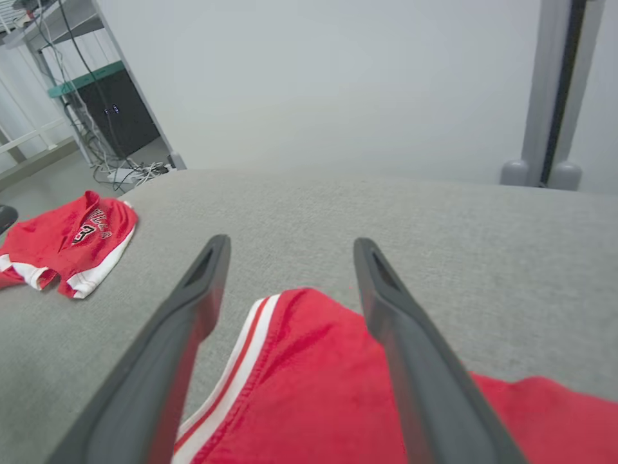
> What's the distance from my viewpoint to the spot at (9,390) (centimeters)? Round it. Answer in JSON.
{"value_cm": 24}
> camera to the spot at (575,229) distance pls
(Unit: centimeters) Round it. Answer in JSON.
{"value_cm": 25}
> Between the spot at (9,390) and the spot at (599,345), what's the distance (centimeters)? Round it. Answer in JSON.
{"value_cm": 42}
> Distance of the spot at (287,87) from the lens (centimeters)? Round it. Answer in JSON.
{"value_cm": 68}
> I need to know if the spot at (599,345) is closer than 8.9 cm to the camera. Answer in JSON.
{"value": false}
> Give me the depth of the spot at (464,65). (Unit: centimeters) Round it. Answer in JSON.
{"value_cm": 49}
